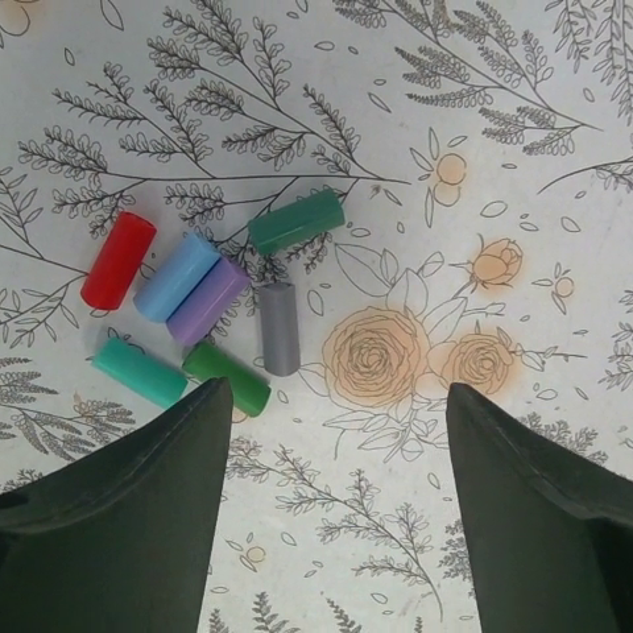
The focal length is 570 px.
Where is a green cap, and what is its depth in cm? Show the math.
Pixel: (210, 363)
Edge pixels: (191, 352), (265, 403)
Apparent size = √((265 - 191)² + (403 - 352)²) = 90 px
Real size ≈ 3.1 cm
Depth = focal length × real size / apparent size = 570 × 3.1 / 90 = 19.6 cm
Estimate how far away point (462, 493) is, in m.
0.135
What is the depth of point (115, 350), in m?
0.185
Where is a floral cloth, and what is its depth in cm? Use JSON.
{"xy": [613, 165], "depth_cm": 20.3}
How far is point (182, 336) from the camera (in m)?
0.184
